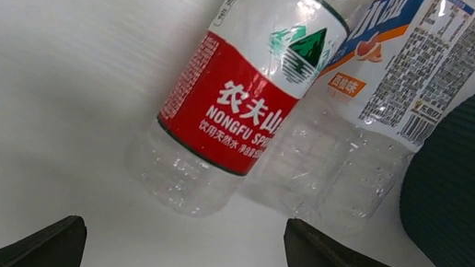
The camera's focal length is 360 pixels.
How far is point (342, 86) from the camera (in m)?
0.199
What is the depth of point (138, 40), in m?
0.209
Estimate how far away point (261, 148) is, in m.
0.194
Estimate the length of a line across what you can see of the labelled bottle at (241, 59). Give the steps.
Physical size ≈ 5.5 cm
Endpoints: (206, 34), (297, 100)
Size in the image = √((297 − 206)² + (100 − 34)²) = 112 px
